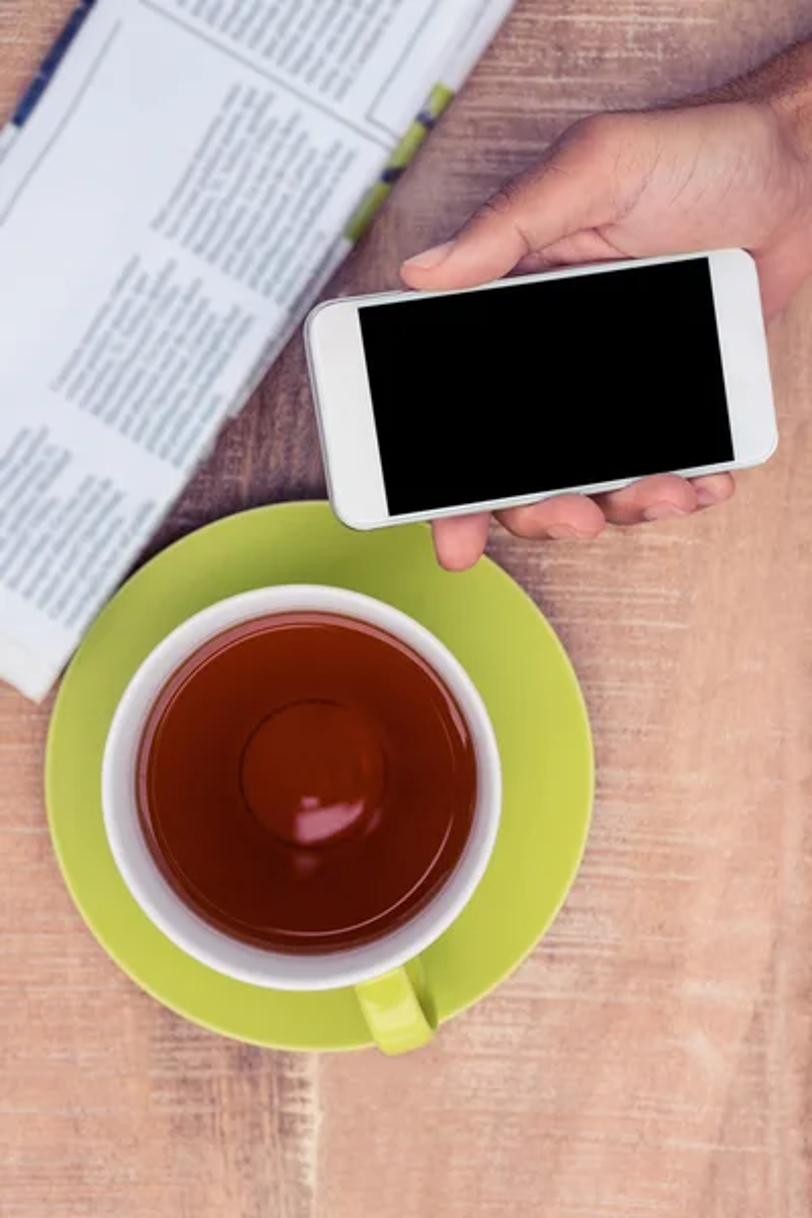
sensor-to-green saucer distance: 0.519 meters
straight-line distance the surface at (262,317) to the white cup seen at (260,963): 0.191 meters
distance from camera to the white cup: 0.474 meters
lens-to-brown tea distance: 0.532 meters
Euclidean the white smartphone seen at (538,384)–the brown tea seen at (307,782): 0.139 meters
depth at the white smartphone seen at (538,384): 0.498 meters
